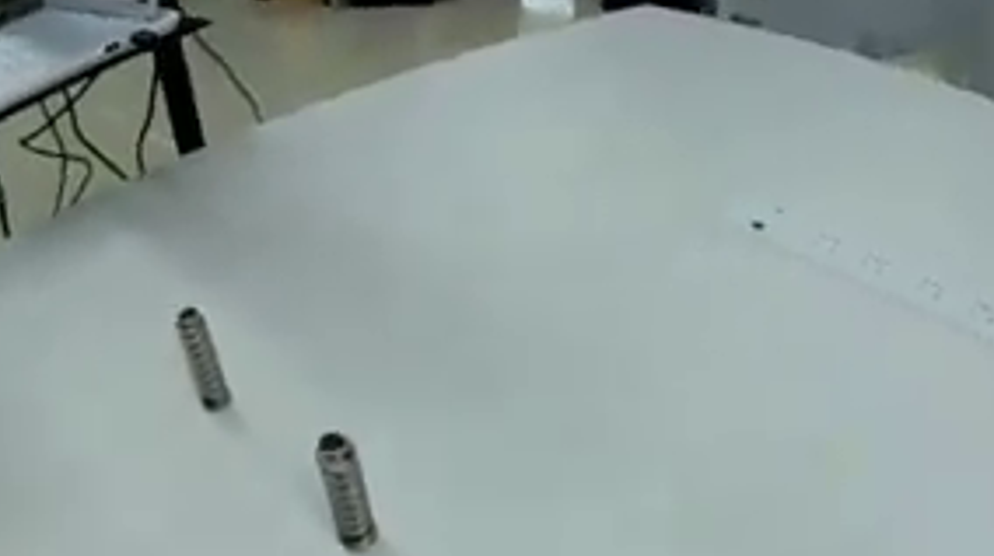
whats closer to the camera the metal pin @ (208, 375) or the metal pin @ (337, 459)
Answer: the metal pin @ (337, 459)
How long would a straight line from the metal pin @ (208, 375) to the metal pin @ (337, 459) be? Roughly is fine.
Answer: approximately 5 in
